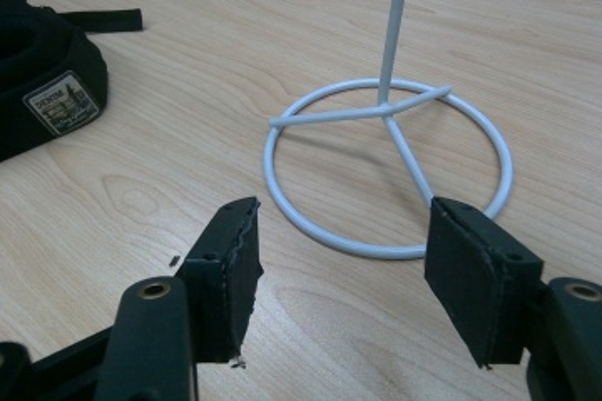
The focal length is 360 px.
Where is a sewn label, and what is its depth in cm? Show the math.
Position in the image: (61, 104)
Opposite edges: (40, 120), (84, 90)
Span in pixels = √((84 - 40)² + (120 - 90)²) = 53 px
Actual span ≈ 3.1 cm
Depth = focal length × actual span / span in pixels = 360 × 3.1 / 53 = 21.1 cm
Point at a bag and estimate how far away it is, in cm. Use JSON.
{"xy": [32, 77], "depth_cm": 20.8}
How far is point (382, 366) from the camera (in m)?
0.139
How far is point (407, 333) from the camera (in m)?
0.146
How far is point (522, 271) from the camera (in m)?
0.069
